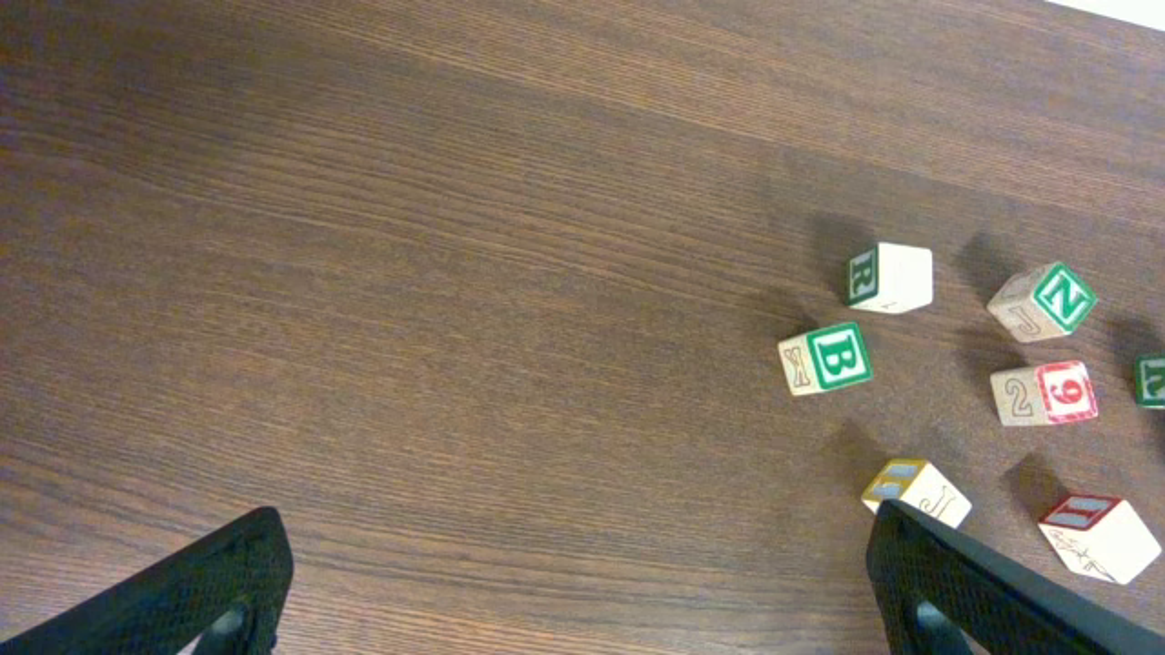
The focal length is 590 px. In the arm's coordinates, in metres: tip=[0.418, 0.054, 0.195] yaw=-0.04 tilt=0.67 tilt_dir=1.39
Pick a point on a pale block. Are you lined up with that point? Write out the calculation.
Pale block: at (1094, 528)
Where the gripper would land if lowered straight down: (534, 481)
Error right in the picture: about 0.281 m
Error up in the picture: about -0.021 m
Picture right, in the arm's axes = (cos(yaw), sin(yaw)) = (cos(-0.04), sin(-0.04)) = (0.999, -0.040)
Picture up, in the arm's axes = (-sin(yaw), cos(yaw)) = (0.040, 0.999)
Move = error right * picture right + error up * picture up = 0.281 * (0.999, -0.040) + (-0.021) * (0.040, 0.999) = (0.280, -0.032) m
Goal = tip + move = (0.418, 0.054) + (0.280, -0.032) = (0.698, 0.022) m
Distance to move = sqrt(0.280^2 + (-0.032)^2) = 0.282 m
Lined up (within 0.02 m)? 0.282 >= 0.02, so no
